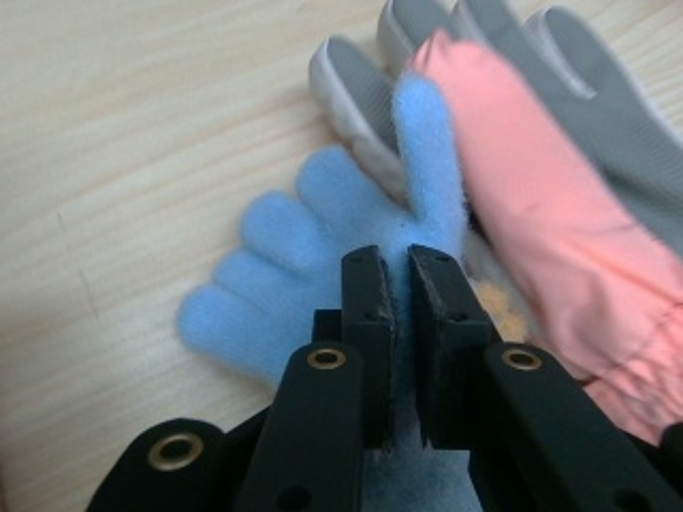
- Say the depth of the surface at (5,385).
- Looks like 148 mm.
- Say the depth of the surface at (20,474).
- Looks like 137 mm.
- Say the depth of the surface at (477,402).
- Looks like 76 mm.
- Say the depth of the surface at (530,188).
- Looks like 121 mm.
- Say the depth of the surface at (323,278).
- Looks like 137 mm.
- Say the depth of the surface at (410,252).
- Looks like 113 mm.
